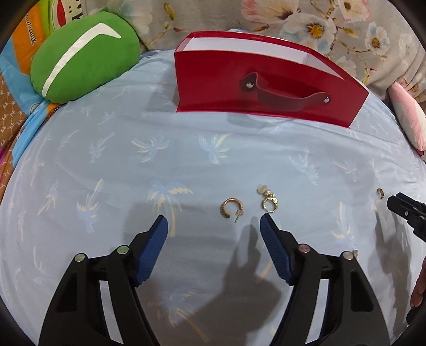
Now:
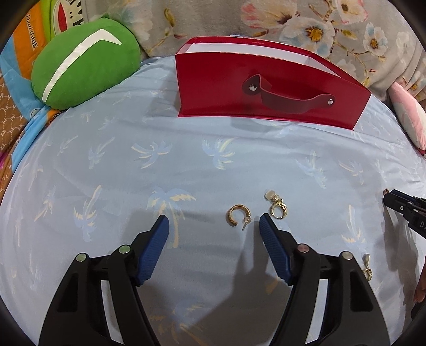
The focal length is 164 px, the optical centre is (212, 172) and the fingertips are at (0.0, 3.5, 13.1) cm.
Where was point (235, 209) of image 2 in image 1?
[229, 202]
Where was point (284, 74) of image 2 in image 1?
[281, 72]
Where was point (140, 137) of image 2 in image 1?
[140, 132]
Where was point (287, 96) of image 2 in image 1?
[283, 94]
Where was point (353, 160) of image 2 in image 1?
[347, 158]
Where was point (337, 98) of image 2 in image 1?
[334, 96]
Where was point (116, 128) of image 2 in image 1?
[116, 122]
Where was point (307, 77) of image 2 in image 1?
[305, 75]
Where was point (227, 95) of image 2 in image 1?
[224, 91]
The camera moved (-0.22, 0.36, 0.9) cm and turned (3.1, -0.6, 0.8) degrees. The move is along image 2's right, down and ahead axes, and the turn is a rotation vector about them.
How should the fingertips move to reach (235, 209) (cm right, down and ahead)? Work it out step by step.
Match in image 1: (229, 202)
Lens distortion: small
With the camera's turn undone = (229, 202) rotated by (-3.1, 0.6, -0.8) degrees = (231, 211)
Parallax in x = 231 - 235 = -4 px, too small to triangulate
Depth: about 13.2 cm
Right of the camera = (x - centre x) * depth / focal length = (235 - 212) * 13.2 / 164 = 1.9 cm
Down from the camera = (y - centre y) * depth / focal length = (209 - 172) * 13.2 / 164 = 3.0 cm
Offset = (right, down, depth) - fingertips = (1.9, 3.0, 13.2) - (0.0, 3.5, 13.1) = (1.9, -0.5, 0.1) cm
Would closing now pinch that exact spot? yes
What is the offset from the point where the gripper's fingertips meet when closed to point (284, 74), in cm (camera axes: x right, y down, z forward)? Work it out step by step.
Match in image 1: (281, 72)
Lens distortion: too large to triangulate
Depth: about 16.7 cm
Right of the camera: about 9.0 cm
Down from the camera: about -12.5 cm
Offset = (right, down, depth) - fingertips = (9.0, -12.5, 16.7) - (0.0, 3.5, 13.1) = (9.0, -16.0, 3.6) cm
Would closing now pinch that exact spot? no
